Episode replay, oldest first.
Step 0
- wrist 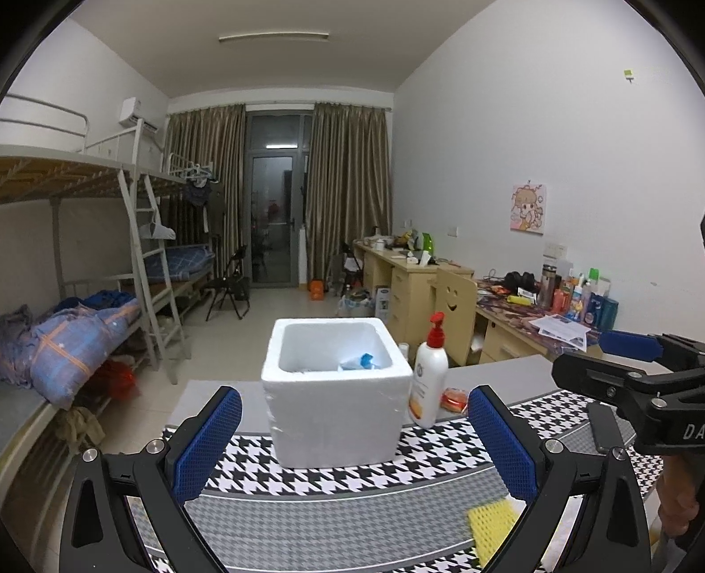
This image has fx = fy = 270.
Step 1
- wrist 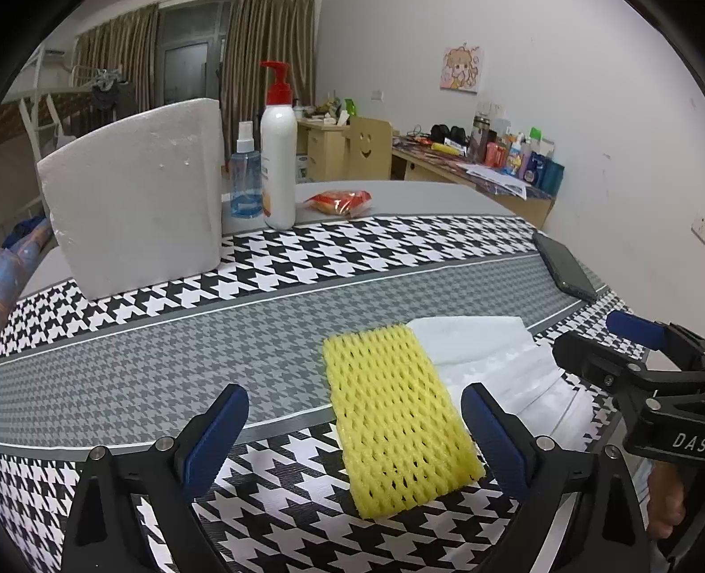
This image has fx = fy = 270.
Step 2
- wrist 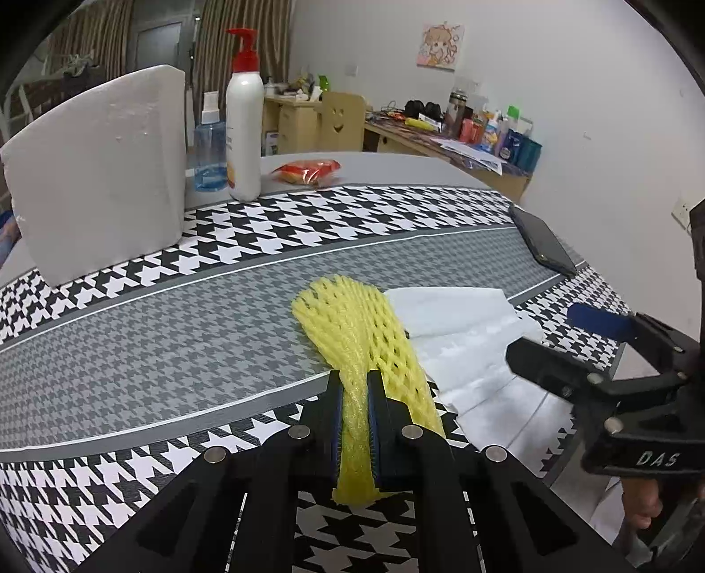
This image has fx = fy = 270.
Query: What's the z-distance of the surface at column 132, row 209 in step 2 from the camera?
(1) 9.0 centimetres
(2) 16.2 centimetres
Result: 2
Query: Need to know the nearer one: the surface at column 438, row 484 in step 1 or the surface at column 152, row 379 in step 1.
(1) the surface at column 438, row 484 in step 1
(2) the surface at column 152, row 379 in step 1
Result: 1
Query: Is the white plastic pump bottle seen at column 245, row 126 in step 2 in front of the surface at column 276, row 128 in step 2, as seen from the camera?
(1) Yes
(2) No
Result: 1
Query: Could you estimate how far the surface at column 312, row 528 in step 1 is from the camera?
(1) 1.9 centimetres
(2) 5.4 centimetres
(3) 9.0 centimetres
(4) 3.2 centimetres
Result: 3
